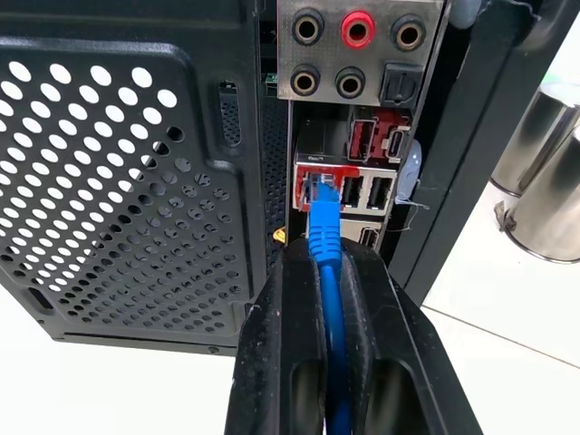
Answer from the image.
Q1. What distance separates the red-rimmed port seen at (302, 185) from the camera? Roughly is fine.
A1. 12 cm

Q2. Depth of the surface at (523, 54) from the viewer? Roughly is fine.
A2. 9 cm

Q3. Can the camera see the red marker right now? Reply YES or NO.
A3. NO

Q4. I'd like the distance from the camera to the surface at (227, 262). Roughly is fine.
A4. 16 cm

